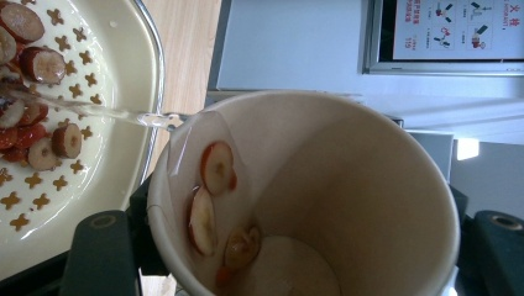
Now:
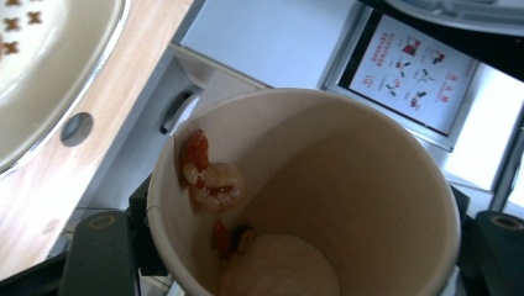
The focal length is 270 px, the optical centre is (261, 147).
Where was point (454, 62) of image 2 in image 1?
out of view
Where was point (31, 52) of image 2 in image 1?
[101, 131]
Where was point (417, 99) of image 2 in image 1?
[478, 37]
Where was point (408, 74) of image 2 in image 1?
[455, 16]
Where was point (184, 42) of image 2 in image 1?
[219, 85]
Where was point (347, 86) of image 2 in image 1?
[391, 58]
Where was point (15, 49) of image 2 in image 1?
[90, 133]
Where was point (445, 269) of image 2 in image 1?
on the gripper
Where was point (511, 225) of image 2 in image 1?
on the gripper
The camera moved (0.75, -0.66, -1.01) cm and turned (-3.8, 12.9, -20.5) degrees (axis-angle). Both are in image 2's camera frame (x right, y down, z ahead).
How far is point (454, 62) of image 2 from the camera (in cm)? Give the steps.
In image 1: out of view, so can't triangulate
Depth by eye ~ 147.1 cm
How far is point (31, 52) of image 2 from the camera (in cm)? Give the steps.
In image 1: (101, 131)
Lens distortion: small
With the camera's turn undone = (101, 131) rotated by (3.8, -12.9, 20.5) degrees = (26, 30)
Disparity in y = 30 - 52 = -22 px
Pixels from centre = 30 - 147 = -117 px
Depth = (focal length * move down - pixels from centre * move ahead) / disparity = (270 * (-0.66) - (-117) * (-1.01)) / (-22) = (-178.2 - 118.17) / (-22) = -296.37 / (-22) = 13.5 cm
